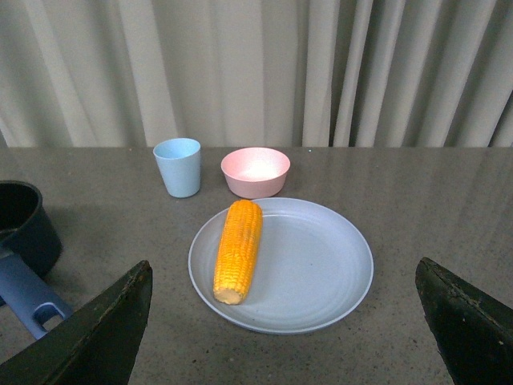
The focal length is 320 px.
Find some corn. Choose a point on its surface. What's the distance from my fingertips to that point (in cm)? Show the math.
Where the fingertips would meet: pixel (281, 268), depth ≈ 10.0 cm
Corn: pixel (238, 249), depth ≈ 37.6 cm
Forward = object depth - fingertip depth = 37.6 - 10.0 = 27.6 cm
Right of the fingertips ≈ -2.9 cm
Down from the fingertips ≈ 4.0 cm
Straight-line distance = √(forward² + right² + down²) = √(27.6² + (-2.9)² + 4.0²) = 28.0 cm
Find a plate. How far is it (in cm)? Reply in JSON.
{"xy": [313, 265], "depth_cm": 40.9}
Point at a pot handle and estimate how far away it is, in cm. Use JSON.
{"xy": [28, 293], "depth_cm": 27.5}
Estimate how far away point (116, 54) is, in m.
0.638
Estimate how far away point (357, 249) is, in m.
0.409
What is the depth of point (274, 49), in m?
0.605
